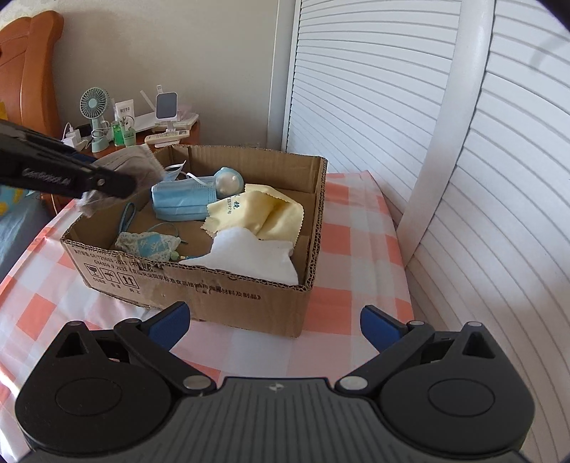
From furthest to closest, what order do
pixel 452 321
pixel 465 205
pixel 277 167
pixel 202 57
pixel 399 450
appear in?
pixel 202 57, pixel 277 167, pixel 452 321, pixel 465 205, pixel 399 450

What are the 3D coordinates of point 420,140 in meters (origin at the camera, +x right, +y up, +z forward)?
(0.224, 0.161, 0.345)

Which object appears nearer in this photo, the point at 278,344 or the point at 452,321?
the point at 278,344

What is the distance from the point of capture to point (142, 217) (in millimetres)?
330

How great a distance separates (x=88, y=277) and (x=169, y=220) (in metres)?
0.128

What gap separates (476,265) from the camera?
0.796 feet

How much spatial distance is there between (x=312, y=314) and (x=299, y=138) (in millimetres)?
755

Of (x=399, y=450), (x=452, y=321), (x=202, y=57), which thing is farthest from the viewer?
(x=202, y=57)

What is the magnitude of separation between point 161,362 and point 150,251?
0.754ft

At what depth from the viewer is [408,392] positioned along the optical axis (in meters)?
0.047

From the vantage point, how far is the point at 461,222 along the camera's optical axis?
0.261 metres

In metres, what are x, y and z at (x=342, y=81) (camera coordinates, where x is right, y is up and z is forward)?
(0.157, 0.384, 0.529)

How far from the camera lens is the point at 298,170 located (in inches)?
15.27

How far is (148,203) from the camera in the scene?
0.359 metres

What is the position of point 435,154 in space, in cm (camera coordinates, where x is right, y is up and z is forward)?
(20.2, 11.3, 27.8)

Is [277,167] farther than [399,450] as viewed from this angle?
Yes

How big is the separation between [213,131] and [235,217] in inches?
31.68

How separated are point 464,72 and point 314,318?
325 millimetres

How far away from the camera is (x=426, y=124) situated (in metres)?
0.325

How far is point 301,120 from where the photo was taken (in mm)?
822

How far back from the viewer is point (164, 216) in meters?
0.319

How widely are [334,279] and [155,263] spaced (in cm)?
19.0

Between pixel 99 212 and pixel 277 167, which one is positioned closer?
pixel 99 212
